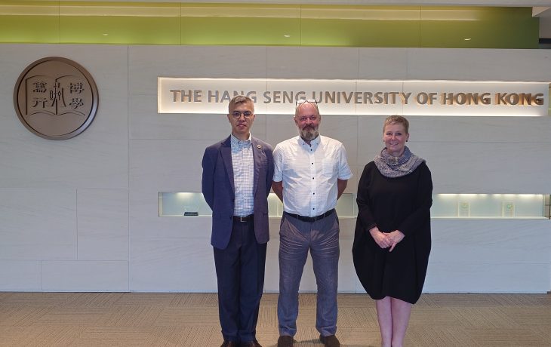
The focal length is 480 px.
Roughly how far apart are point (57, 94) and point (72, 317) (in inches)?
83.9

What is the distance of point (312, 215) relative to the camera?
11.5 feet

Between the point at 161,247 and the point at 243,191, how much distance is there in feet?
6.13

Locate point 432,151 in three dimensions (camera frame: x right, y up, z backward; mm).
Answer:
(1582, 225, -4891)

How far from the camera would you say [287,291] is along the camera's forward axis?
3.58 metres

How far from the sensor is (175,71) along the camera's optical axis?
4.82 meters

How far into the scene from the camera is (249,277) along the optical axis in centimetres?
347

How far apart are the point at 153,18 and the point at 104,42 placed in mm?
559

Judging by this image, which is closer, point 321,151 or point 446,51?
point 321,151

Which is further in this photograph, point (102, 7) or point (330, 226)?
point (102, 7)

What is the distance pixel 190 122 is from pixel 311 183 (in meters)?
1.83

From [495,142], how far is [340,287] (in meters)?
2.16

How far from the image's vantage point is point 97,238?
4875 mm

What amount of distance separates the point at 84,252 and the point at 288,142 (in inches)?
102

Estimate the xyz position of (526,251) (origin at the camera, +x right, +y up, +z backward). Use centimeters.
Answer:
(258, -80, -498)

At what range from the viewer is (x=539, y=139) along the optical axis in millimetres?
4914

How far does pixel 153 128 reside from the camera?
482cm

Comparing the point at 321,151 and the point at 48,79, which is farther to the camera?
the point at 48,79

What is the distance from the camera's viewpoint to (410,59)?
4.85 m

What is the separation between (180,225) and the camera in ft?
16.1

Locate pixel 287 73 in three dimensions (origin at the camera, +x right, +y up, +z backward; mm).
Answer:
(124, 996, -4820)
